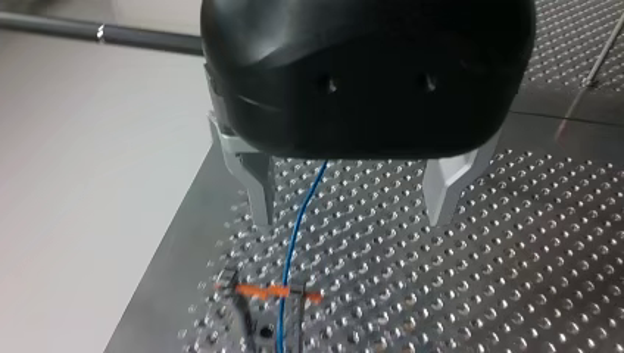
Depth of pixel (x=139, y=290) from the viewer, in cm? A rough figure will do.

~35 centimetres

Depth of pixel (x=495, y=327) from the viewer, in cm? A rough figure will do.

~34 centimetres

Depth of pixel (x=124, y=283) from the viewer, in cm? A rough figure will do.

~36 centimetres

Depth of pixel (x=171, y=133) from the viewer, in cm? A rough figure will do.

~48 centimetres

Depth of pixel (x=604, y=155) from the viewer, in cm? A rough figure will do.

~47 centimetres

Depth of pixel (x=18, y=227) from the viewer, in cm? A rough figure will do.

~39 centimetres

